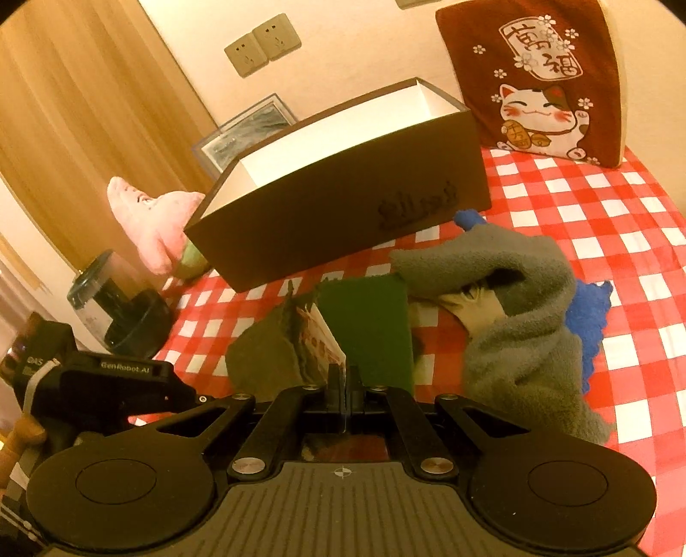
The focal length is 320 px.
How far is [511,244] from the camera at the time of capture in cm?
21.3

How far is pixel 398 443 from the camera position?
69mm

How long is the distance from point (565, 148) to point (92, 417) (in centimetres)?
55.1

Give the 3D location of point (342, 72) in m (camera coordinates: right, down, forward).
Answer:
(-0.001, -0.457, 0.541)

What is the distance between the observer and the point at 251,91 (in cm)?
61.0

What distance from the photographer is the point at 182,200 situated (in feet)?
1.525

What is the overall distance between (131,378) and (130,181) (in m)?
0.524

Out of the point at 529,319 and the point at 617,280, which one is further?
the point at 617,280

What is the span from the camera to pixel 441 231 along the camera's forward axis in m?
0.333

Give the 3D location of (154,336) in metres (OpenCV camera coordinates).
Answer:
(-0.279, 0.060, 0.413)

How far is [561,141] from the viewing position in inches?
11.91

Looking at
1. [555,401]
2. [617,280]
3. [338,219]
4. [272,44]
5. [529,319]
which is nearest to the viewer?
[555,401]

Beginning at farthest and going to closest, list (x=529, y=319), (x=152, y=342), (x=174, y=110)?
(x=174, y=110) → (x=152, y=342) → (x=529, y=319)

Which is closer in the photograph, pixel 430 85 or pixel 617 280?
pixel 617 280

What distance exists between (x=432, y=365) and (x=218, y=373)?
0.769 feet

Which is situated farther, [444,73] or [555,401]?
[444,73]

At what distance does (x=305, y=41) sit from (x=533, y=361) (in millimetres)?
675

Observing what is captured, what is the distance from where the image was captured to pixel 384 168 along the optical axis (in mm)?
294

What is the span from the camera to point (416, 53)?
470mm

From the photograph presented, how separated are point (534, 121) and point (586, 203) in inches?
5.32

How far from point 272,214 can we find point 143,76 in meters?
0.566

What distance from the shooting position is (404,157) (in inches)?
11.19

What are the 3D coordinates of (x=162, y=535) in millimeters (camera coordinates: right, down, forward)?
(-28, 37, 33)
